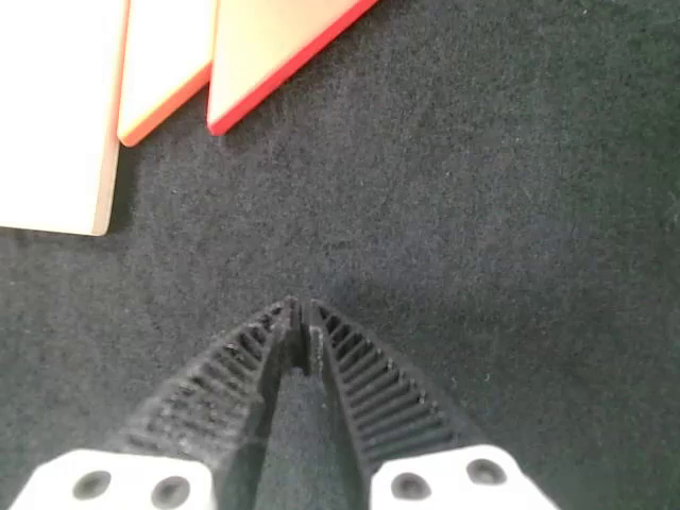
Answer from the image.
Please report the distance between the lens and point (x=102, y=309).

13.7 cm

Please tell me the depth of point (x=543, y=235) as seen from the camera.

13.5 cm

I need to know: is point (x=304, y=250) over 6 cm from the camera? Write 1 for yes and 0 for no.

1

